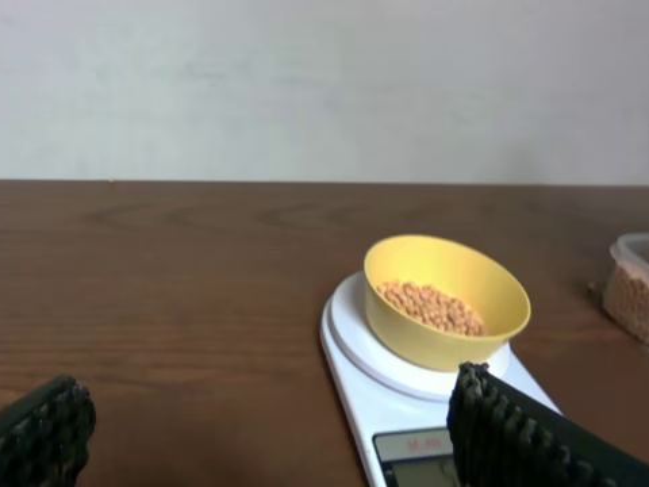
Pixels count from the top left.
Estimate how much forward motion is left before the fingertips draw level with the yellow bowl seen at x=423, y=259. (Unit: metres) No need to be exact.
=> around 0.26 metres
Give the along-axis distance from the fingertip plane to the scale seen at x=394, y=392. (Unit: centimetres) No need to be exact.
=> around 16 centimetres
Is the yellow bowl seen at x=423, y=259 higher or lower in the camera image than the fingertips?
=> higher
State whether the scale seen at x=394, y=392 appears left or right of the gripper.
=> right
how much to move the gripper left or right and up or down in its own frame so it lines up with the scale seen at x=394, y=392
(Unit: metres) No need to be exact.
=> right 0.09 metres and down 0.16 metres
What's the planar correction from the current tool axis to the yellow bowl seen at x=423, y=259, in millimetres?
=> right 130 millimetres and down 104 millimetres
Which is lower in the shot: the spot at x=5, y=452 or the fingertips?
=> the spot at x=5, y=452
